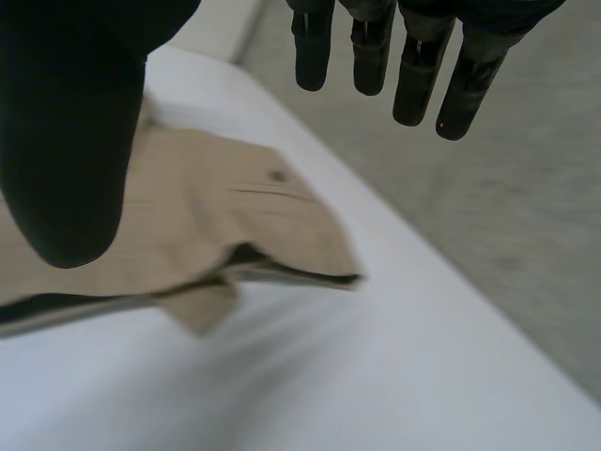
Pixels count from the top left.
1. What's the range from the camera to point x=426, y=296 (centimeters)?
55.8
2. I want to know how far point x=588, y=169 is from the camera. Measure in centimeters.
53.5
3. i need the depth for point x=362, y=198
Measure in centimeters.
70.3
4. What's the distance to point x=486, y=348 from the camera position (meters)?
0.530
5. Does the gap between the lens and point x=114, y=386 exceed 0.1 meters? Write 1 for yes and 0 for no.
1
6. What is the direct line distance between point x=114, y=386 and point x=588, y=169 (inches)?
25.5
